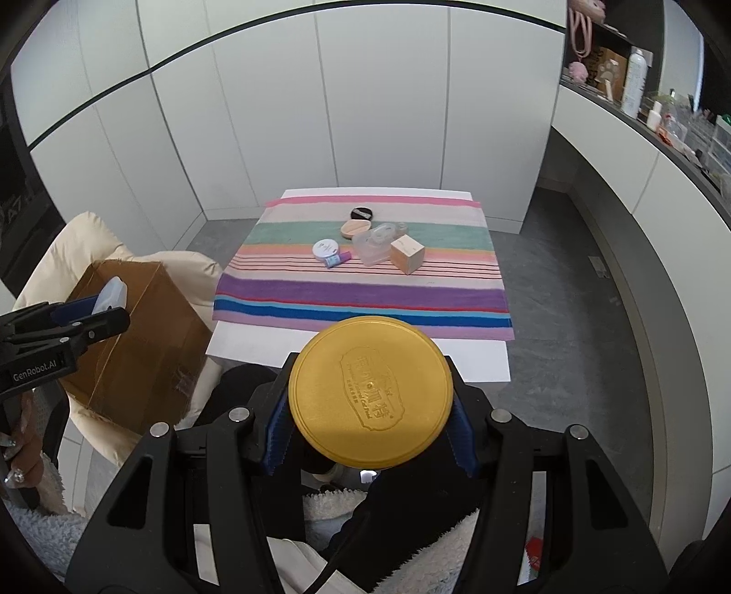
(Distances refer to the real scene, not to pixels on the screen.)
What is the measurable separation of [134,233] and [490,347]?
1.465 meters

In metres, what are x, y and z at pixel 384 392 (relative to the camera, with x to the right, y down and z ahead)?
(0.006, 0.034, 0.088)

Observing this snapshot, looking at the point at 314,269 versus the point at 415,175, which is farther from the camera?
the point at 415,175

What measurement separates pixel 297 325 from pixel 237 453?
443 mm

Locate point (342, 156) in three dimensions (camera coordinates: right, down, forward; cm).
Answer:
(-10.4, -56.8, 112.2)

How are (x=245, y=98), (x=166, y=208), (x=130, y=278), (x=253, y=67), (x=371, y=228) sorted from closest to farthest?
1. (x=130, y=278)
2. (x=371, y=228)
3. (x=253, y=67)
4. (x=245, y=98)
5. (x=166, y=208)

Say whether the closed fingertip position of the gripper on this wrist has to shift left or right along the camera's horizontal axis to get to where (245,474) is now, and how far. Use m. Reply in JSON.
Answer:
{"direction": "left", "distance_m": 0.031}

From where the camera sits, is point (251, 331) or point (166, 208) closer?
point (251, 331)

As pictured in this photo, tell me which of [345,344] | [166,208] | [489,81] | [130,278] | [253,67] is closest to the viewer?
[345,344]

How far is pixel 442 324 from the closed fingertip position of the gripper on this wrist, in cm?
37.0

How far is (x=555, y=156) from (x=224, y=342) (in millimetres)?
1967

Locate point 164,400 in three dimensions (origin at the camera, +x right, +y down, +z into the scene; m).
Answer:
(-0.356, 0.198, 0.374)

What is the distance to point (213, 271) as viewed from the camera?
0.546 meters

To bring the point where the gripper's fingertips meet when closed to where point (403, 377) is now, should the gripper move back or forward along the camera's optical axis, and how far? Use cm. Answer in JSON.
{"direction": "back", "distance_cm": 3.9}

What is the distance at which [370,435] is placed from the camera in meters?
0.080

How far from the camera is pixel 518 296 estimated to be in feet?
3.390

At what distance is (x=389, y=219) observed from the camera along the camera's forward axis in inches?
25.99

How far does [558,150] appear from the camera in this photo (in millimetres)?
1316

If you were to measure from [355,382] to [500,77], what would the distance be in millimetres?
1122

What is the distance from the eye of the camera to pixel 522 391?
2.607 feet

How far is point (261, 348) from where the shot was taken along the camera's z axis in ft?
1.529

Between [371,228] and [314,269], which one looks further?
[371,228]

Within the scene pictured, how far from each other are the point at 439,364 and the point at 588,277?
1.437 meters

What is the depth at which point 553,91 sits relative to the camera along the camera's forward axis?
0.682 metres

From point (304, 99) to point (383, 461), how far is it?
3.916 ft

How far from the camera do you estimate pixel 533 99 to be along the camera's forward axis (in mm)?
743

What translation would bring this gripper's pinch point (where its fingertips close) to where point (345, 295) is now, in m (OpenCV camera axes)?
(-0.040, -0.024, 0.398)
